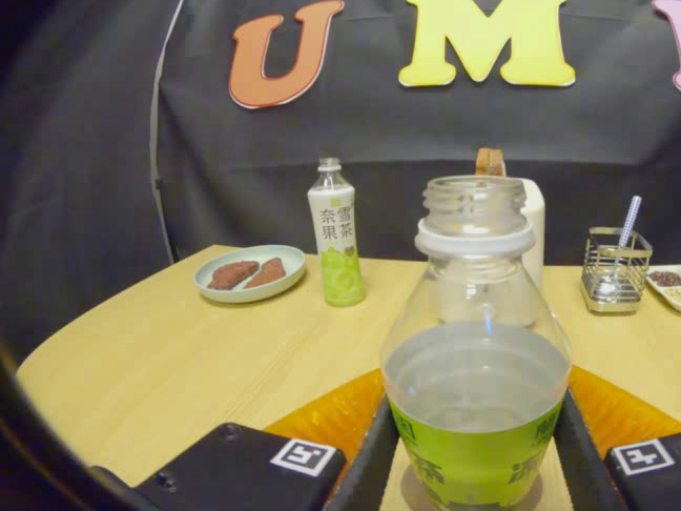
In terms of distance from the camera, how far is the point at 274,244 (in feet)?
2.613

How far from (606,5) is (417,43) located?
16.13 inches

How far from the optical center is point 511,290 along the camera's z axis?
0.295ft

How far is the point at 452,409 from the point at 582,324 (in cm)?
34.9

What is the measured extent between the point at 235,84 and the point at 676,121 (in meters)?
0.986

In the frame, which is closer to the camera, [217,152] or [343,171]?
[343,171]

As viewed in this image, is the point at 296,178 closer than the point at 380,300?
No

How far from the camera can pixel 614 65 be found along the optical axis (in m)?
0.366

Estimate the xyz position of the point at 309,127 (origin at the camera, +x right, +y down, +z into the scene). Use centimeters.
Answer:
(-8.5, -29.6, 67.0)

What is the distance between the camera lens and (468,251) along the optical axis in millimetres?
89

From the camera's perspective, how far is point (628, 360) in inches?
9.34

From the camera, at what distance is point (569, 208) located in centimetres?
49.5

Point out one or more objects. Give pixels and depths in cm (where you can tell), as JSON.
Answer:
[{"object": "white container", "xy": [537, 221]}, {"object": "straw", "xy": [630, 222], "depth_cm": 32.9}, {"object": "wooden table", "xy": [156, 372]}, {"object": "clear bottle", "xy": [476, 392]}, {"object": "round brownish coaster", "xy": [418, 501]}]

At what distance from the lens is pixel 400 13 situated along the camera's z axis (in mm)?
520

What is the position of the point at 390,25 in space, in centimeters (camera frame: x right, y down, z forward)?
(4.4, -52.5, 53.7)

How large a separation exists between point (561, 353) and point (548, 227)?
54.1 centimetres

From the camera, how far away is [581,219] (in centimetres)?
49.0
